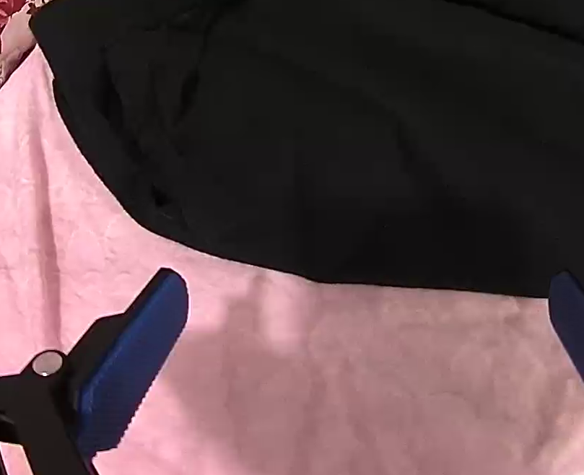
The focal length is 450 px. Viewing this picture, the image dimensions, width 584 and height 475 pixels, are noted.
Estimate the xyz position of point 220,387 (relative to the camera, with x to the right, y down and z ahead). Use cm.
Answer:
(-3.1, 6.3, 17.7)

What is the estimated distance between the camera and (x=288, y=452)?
6.37 inches

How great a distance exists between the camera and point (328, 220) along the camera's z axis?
0.648 feet

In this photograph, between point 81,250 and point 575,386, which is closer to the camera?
point 575,386

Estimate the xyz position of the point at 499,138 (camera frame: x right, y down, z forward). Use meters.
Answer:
(0.102, -0.047, 0.198)

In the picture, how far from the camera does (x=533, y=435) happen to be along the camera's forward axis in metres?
0.150

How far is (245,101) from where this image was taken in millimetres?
227

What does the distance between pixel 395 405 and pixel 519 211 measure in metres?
0.104

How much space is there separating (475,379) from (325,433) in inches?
2.49

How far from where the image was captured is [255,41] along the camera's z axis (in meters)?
0.242

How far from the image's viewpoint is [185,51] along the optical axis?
236 mm

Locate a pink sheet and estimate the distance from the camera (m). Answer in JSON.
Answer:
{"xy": [336, 416], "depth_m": 0.167}

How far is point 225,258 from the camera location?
201 millimetres

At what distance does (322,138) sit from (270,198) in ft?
0.134

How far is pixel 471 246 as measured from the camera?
0.607 ft

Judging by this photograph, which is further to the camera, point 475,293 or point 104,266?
point 104,266

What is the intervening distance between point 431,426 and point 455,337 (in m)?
0.039

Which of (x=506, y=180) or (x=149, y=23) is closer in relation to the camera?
(x=506, y=180)
